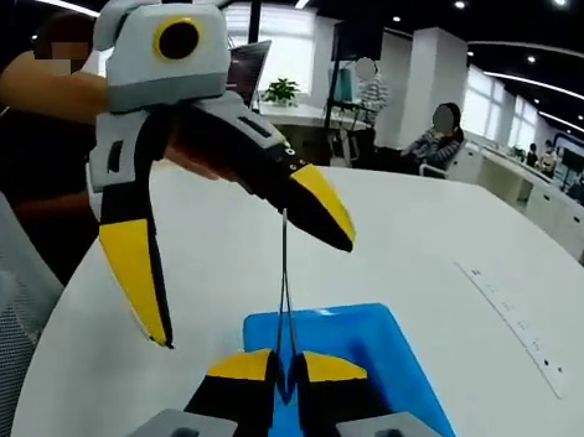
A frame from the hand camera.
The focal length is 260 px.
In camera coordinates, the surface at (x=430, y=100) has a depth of 3417 mm.
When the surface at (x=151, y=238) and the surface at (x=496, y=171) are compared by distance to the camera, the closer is the surface at (x=151, y=238).
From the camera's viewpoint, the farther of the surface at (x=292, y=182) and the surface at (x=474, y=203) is the surface at (x=474, y=203).
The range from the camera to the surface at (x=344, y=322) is 204 mm.
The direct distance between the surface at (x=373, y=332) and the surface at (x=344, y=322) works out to 30 mm.
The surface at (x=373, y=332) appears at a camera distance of 205 mm.
